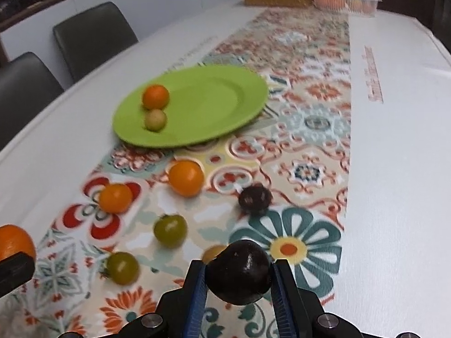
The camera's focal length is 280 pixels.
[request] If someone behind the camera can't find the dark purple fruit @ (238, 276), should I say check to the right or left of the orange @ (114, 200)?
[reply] right
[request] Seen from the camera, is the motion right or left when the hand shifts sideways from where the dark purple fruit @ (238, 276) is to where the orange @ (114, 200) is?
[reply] left
